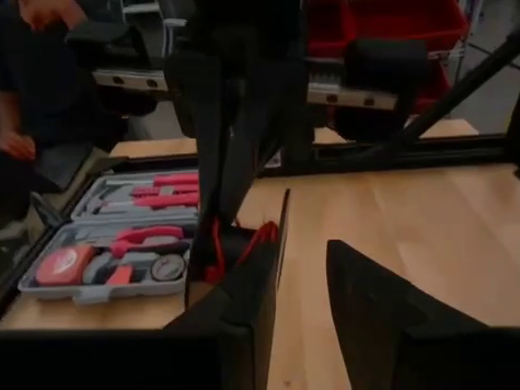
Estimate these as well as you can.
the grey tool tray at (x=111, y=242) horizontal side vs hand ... left
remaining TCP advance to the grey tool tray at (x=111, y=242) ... 328 mm
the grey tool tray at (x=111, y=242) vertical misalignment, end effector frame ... 166 mm down
